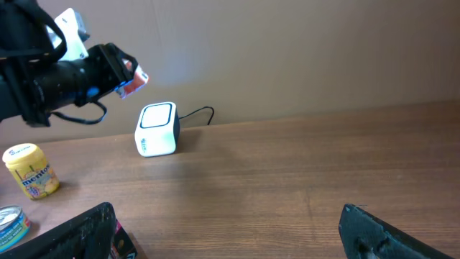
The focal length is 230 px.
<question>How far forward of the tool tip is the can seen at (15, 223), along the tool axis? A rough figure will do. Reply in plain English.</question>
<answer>Still 19 centimetres.</answer>
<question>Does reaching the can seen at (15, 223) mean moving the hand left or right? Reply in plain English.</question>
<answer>Left.</answer>
